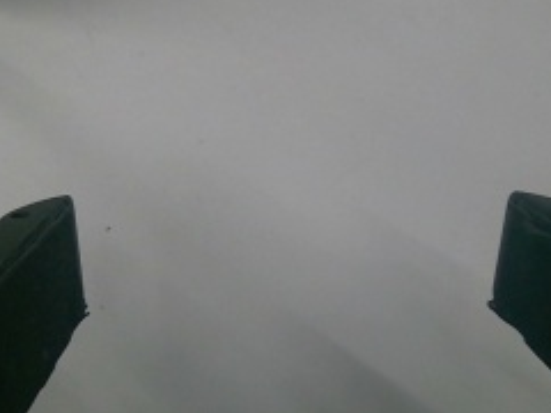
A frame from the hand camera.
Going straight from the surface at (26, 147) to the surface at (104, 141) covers 0.9 inches.
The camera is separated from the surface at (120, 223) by 5.2 inches.
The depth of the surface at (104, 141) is 5.8 inches.
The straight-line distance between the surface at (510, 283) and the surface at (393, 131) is 3.5 inches.
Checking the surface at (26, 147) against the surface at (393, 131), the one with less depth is the surface at (26, 147).
